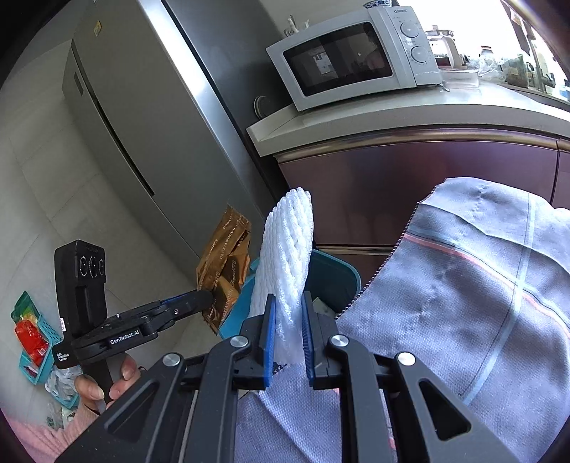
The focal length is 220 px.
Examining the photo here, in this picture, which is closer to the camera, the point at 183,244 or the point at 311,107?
the point at 311,107

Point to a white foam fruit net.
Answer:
(289, 256)

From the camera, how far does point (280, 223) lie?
13.5 centimetres

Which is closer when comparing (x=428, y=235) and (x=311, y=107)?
(x=428, y=235)

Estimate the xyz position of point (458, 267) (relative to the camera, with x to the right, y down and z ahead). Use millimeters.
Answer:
(143, 17, 140)

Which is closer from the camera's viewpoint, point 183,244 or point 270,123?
point 270,123

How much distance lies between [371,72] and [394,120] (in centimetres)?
22.7

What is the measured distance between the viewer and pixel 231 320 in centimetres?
35.2

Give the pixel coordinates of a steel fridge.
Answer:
(150, 125)

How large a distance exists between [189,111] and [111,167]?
2.353ft

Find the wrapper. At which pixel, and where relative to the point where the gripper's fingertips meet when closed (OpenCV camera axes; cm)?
(224,271), offset (-5.3, -1.6, 5.1)

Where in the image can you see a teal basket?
[49, 331]

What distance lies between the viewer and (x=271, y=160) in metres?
0.563

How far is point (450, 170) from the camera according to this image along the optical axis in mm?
332

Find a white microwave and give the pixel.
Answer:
(353, 53)

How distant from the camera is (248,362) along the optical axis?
69mm

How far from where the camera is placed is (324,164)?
1.559ft

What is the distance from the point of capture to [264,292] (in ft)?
0.391

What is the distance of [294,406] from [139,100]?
72.7 cm

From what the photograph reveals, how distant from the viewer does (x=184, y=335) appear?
4.393ft

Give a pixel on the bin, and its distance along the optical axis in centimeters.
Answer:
(335,281), 33.1 centimeters

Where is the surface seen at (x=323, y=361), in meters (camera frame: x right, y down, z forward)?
(0.013, 0.039, 0.067)

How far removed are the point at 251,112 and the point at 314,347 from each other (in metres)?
0.608
